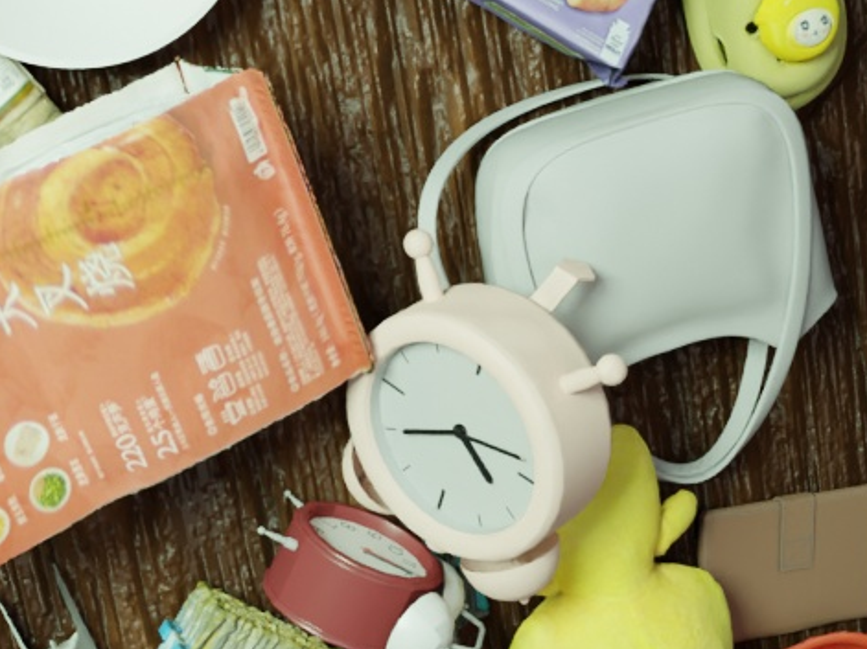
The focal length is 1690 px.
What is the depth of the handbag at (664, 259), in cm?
90.4
